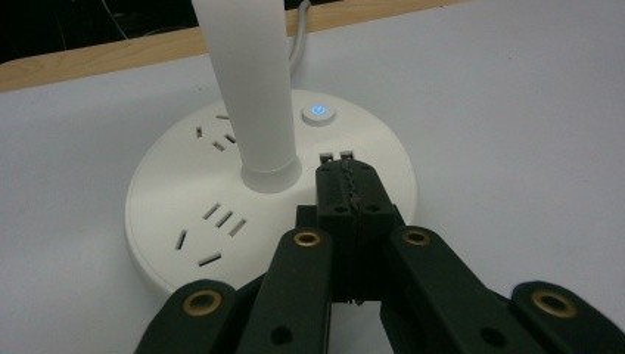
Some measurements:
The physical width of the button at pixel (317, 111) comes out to 1.5 centimeters.
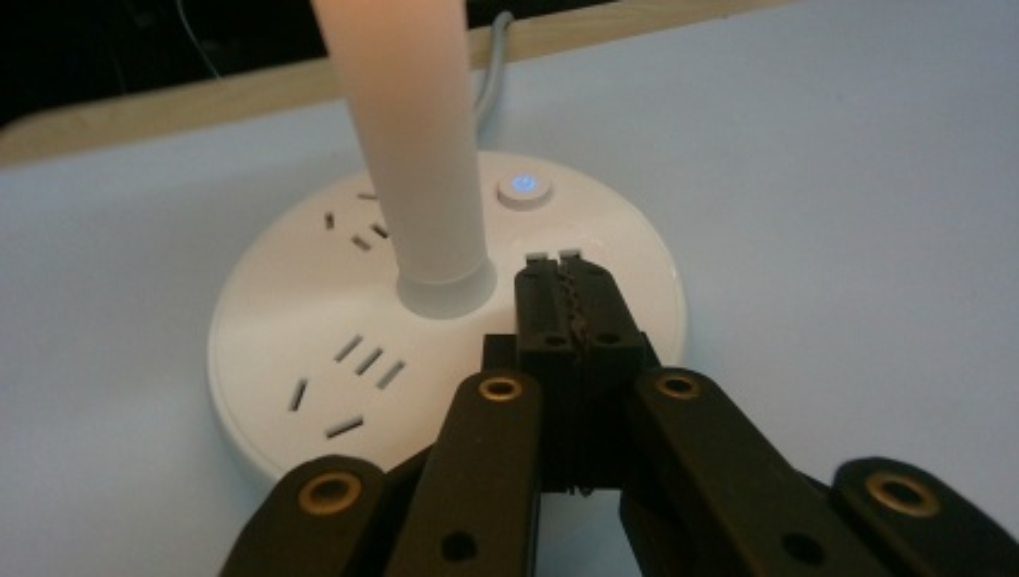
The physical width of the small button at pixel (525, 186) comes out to 1.5 centimeters.
